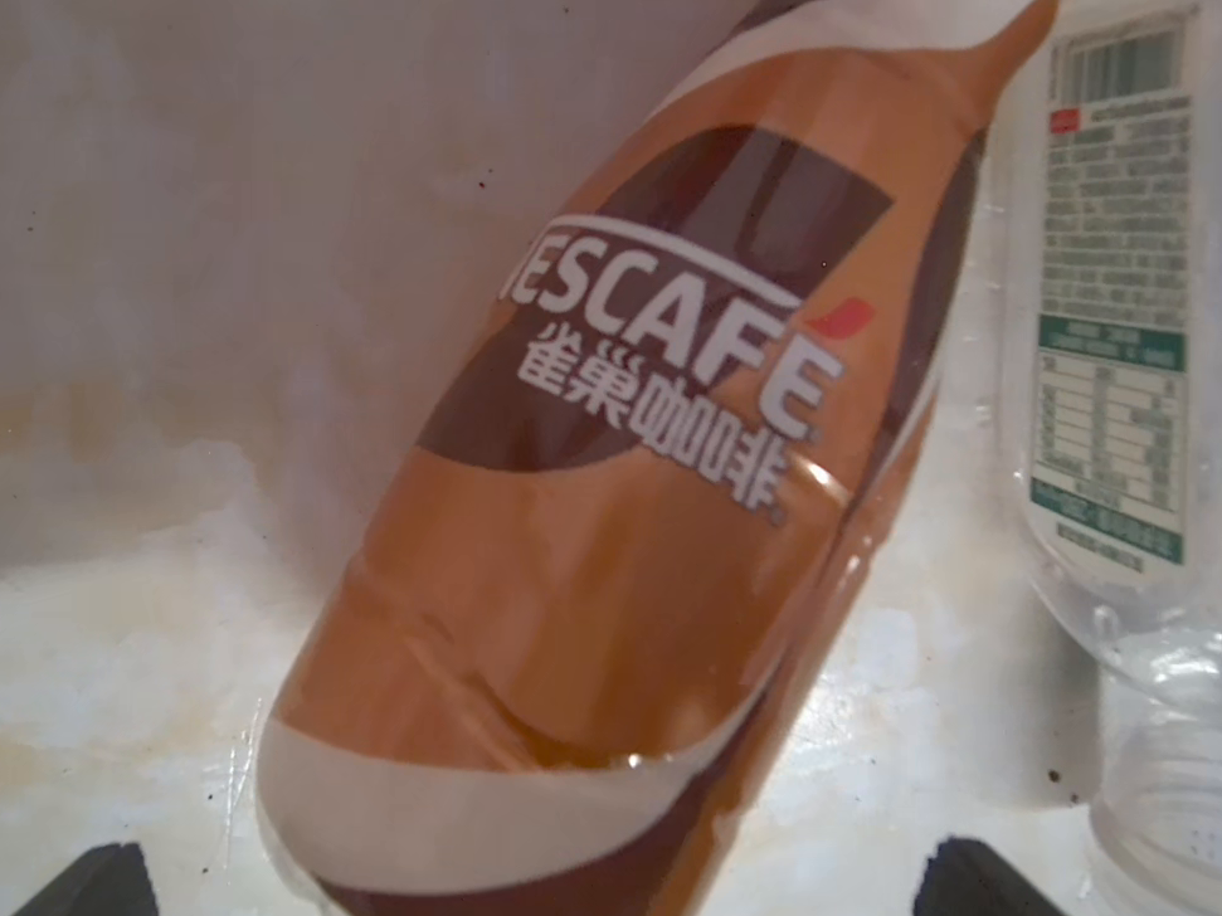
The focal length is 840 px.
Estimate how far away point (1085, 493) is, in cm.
13.9
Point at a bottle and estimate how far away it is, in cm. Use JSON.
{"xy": [569, 638], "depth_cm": 8.4}
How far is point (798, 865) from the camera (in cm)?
16.8
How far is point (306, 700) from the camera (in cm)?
9.2
